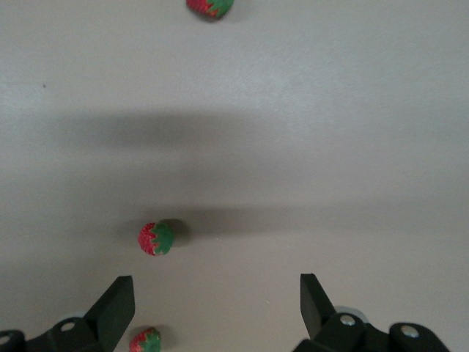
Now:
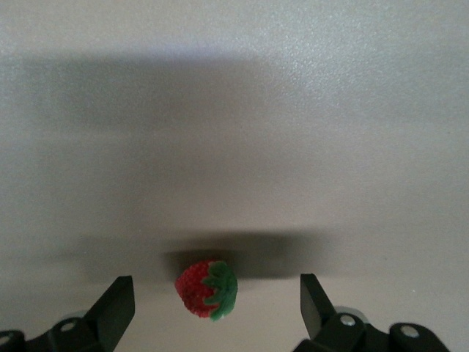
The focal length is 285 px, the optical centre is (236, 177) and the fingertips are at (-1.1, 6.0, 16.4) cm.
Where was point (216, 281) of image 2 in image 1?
[157, 231]
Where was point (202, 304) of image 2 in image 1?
[150, 245]
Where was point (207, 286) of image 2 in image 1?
[152, 233]
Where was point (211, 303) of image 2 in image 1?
[153, 243]
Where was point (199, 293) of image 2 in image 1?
[148, 238]
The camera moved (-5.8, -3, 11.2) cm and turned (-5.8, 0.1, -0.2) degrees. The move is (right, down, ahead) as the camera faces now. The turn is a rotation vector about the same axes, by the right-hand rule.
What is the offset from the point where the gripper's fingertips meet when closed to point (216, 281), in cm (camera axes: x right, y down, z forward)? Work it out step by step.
Same point in image 1: (157, 231)
Lens distortion: small
Without the rotation = (157, 231) rotated by (5.8, -0.1, 0.2) degrees = (157, 201)
Disparity in y = 201 − 281 = -80 px
Pixels from centre = 201 − 177 = 24 px
Depth = (focal length × move down − pixels from centre × move ahead) ÷ disparity = (285 × (-3) − 24 × 11.2) ÷ (-80) = (-855 − 268.8) ÷ (-80) = -1123.8 ÷ (-80) = 14.0 cm
Right of the camera = (x − centre x) × depth ÷ focal length = (216 − 236) × 14.0 ÷ 285 = -1.0 cm
Down from the camera = (y − centre y) × depth ÷ focal length = (281 − 177) × 14.0 ÷ 285 = 5.1 cm
Offset = (right, down, depth) − fingertips = (-1.0, 5.1, 14.0) − (-1.1, 6.0, 16.4) = (0.1, -0.9, -2.4) cm
Would closing now pinch that exact spot? maybe
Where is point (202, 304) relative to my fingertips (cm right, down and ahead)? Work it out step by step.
Same point in image 1: (150, 245)
Lens distortion: small
Without the rotation = (150, 245) rotated by (5.8, -0.1, 0.2) degrees = (151, 215)
Disparity in y = 215 − 304 = -89 px
Pixels from centre = 215 − 177 = 38 px
Depth = (focal length × move down − pixels from centre × move ahead) ÷ disparity = (285 × (-3) − 38 × 11.2) ÷ (-89) = (-855 − 425.6) ÷ (-89) = -1280.6 ÷ (-89) = 14.4 cm
Right of the camera = (x − centre x) × depth ÷ focal length = (202 − 236) × 14.4 ÷ 285 = -1.7 cm
Down from the camera = (y − centre y) × depth ÷ focal length = (304 − 177) × 14.4 ÷ 285 = 6.4 cm
Offset = (right, down, depth) − fingertips = (-1.7, 6.4, 14.4) − (-1.1, 6.0, 16.4) = (-0.6, 0.4, -2.0) cm
Would closing now pinch that exact spot? yes
